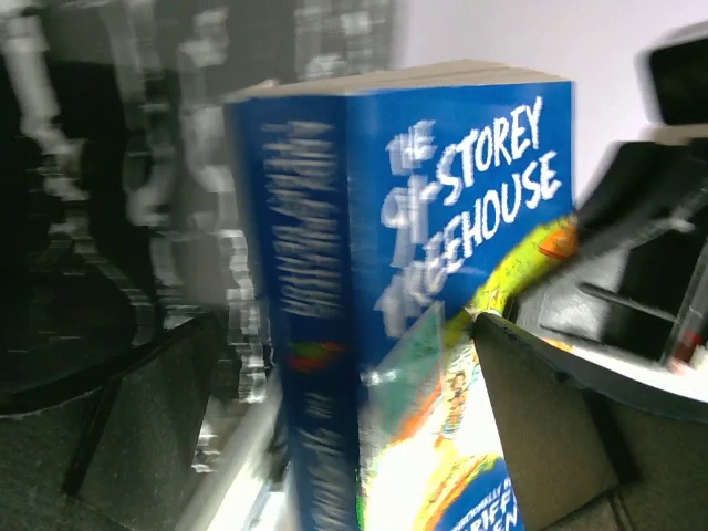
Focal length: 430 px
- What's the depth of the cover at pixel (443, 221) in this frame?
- Around 11.7 centimetres.
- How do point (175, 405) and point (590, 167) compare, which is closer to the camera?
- Point (175, 405).
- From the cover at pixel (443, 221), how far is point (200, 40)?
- Around 14.0 centimetres.
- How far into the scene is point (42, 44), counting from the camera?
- Around 11.9 centimetres.
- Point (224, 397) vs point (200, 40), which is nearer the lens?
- Point (200, 40).
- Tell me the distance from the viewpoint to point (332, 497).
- Around 12.4 centimetres.
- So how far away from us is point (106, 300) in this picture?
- Around 15.8 centimetres.
